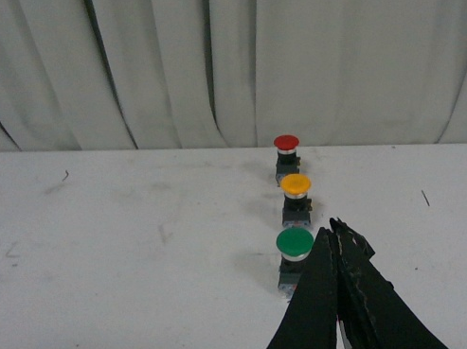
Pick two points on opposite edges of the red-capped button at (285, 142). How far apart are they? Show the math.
True size ≈ 3.7 cm
Edges: (274, 142), (298, 142)
Size in the image = 298 - 274 = 24 px
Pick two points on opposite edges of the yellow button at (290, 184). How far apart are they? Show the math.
True size ≈ 3.6 cm
Edges: (280, 184), (310, 184)
Size in the image = 310 - 280 = 30 px
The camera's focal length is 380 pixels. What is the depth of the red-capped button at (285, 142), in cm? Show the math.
Depth = focal length · true size / size in the image = 380 · 3.7 / 24 = 58.6 cm
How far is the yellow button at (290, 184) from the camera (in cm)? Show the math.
Depth = focal length · true size / size in the image = 380 · 3.6 / 30 = 45.6 cm
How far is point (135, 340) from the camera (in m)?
0.372
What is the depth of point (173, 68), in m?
0.595
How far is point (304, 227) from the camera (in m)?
0.495
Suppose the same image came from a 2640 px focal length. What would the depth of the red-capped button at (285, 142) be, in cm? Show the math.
Depth = focal length · true size / size in the image = 2640 · 3.7 / 24 = 407.0 cm
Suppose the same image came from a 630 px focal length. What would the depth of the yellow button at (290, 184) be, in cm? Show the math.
Depth = focal length · true size / size in the image = 630 · 3.6 / 30 = 75.6 cm
